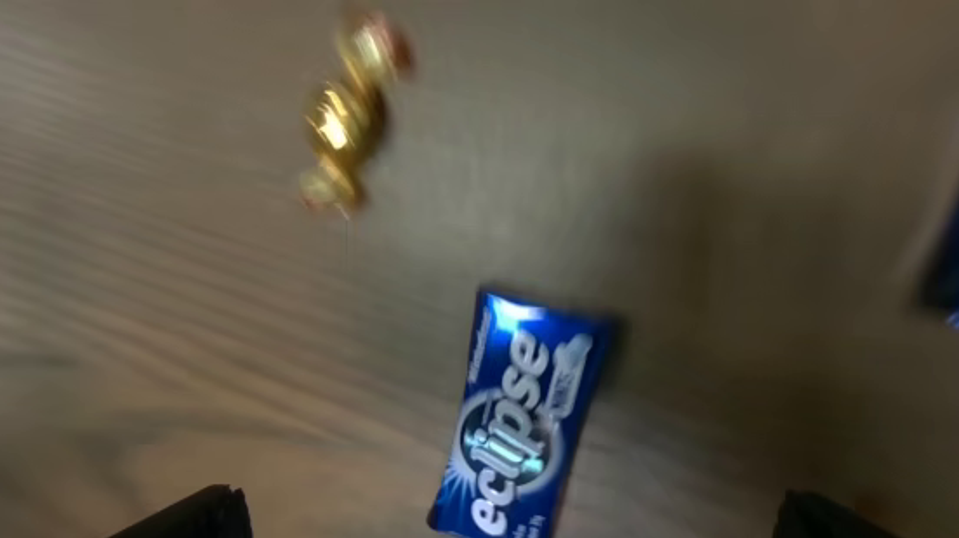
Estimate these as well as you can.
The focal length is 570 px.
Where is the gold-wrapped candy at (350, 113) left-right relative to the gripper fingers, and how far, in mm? 53 millimeters left
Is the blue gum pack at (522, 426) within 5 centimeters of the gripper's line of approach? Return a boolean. true
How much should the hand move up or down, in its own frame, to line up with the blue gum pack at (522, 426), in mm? 30 millimeters down
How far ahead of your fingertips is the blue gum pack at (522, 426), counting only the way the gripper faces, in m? about 0.055 meters
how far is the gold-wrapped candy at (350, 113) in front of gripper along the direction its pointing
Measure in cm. about 10.6 centimeters
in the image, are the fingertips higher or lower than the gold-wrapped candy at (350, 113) lower
